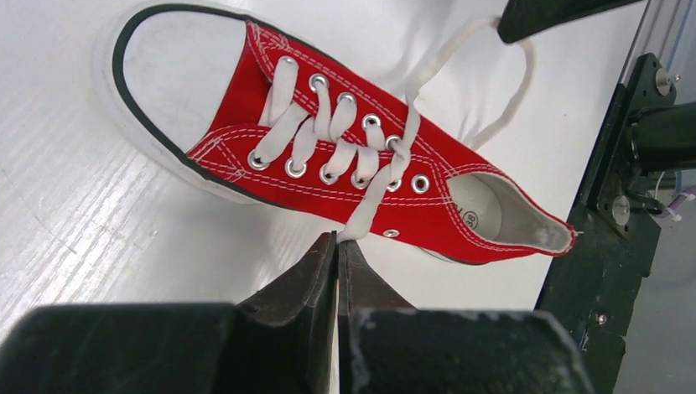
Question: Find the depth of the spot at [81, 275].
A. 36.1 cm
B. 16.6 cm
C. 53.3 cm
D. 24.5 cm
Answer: B

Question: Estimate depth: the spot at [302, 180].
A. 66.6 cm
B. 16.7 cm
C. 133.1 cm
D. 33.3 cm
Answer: B

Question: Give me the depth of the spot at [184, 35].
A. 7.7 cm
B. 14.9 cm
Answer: B

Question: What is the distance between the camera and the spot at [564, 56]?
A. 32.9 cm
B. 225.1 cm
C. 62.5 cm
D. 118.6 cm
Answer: A

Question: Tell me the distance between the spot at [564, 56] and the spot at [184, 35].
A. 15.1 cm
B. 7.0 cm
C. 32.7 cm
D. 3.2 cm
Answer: C

